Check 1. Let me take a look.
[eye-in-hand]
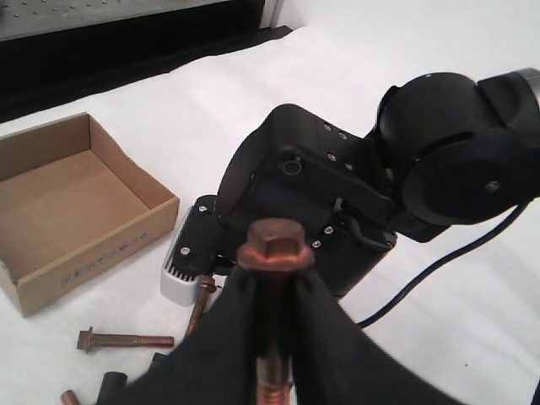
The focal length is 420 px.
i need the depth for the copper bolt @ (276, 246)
10.2 cm
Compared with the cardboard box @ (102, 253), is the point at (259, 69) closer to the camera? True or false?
false
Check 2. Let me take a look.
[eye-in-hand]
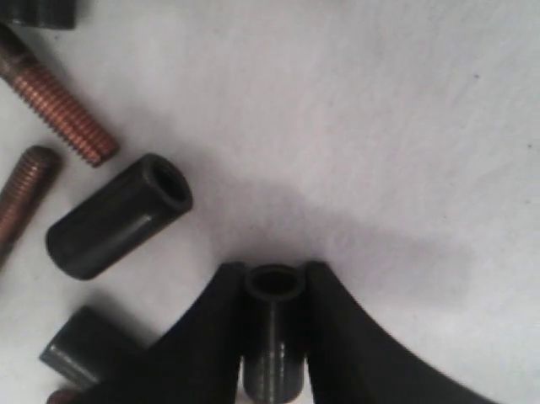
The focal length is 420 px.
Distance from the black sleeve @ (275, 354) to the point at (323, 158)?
5.0 cm
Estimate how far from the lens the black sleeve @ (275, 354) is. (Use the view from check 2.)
10.2 cm
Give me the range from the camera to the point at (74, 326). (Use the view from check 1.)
33.9 cm
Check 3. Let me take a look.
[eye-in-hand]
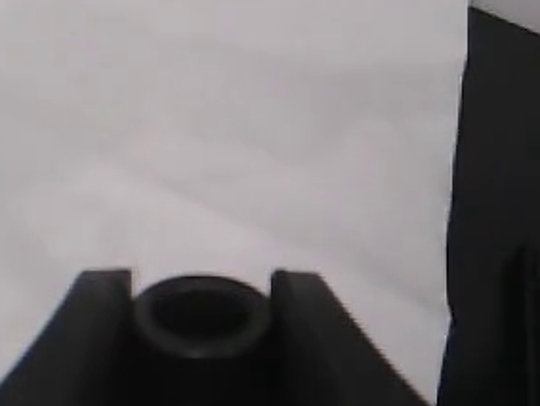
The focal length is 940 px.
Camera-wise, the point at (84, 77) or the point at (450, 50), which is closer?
the point at (84, 77)
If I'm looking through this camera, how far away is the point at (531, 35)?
67.6 cm
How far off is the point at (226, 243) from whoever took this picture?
45.6 cm
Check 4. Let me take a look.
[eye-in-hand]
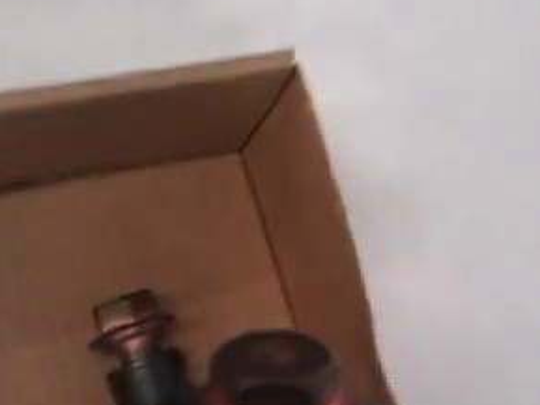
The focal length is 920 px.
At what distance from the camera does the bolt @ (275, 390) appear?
10.1 cm
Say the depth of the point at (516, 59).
27.7 cm
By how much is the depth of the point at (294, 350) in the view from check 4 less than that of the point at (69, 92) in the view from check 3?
37.3 cm
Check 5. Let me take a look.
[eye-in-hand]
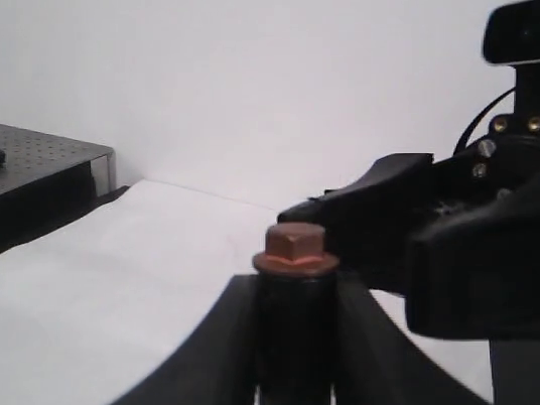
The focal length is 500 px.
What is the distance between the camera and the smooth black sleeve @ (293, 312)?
10.5 cm
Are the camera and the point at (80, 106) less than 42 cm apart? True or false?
false
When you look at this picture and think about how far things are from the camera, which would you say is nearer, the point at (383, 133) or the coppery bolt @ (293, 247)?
the coppery bolt @ (293, 247)
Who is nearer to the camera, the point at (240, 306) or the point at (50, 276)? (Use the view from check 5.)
the point at (240, 306)
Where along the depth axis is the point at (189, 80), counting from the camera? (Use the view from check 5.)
71.9 cm
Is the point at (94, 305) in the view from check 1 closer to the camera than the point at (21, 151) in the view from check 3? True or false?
true
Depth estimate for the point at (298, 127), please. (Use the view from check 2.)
10.7 cm
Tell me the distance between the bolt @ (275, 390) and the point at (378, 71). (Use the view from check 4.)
17.7 cm
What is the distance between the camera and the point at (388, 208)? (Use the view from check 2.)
11.0 cm
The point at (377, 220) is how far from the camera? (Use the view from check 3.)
49.7 cm
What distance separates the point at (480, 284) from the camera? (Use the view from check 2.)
11.2 cm
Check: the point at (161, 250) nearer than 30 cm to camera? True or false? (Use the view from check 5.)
false
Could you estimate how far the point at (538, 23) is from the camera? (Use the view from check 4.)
28.4 cm
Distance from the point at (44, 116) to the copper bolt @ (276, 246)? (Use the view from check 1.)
49.4 cm
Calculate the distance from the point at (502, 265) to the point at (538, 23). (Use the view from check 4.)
8.2 cm
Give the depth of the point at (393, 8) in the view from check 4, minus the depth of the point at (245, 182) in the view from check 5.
-47.3 cm
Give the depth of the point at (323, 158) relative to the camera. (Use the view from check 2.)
10.8 cm
